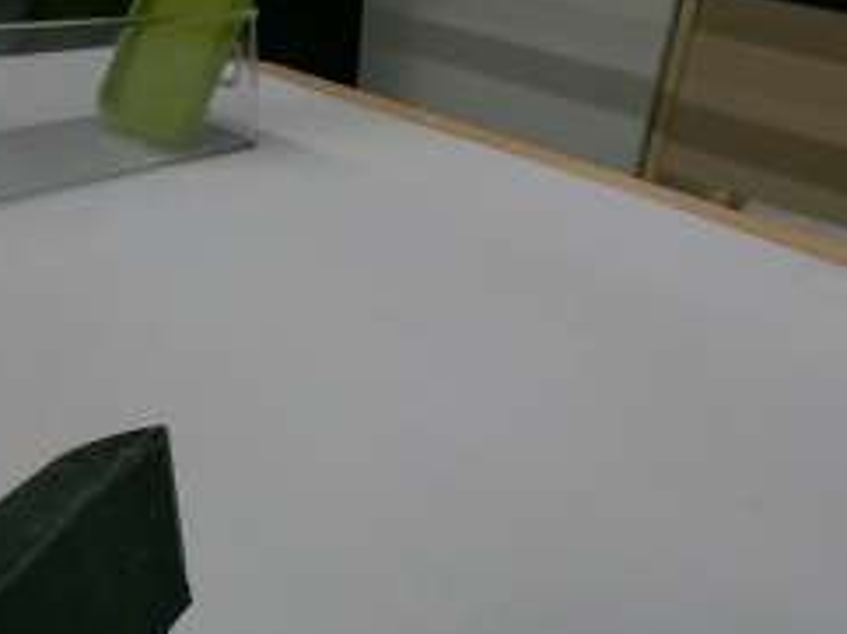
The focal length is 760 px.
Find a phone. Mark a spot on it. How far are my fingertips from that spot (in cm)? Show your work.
Where the fingertips would meet: at (527, 450), depth: about 11.2 cm
Phone: at (166, 64), depth: about 38.6 cm
Forward = object depth - fingertip depth = 38.6 - 11.2 = 27.4 cm
Right of the fingertips: about -16.2 cm
Down from the fingertips: about -18.0 cm
Straight-line distance = sqrt(forward^2 + right^2 + down^2) = sqrt(27.4^2 + (-16.2)^2 + (-18.0)^2) = 36.6 cm
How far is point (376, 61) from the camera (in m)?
1.79
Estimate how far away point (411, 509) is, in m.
0.21
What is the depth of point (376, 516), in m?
0.21
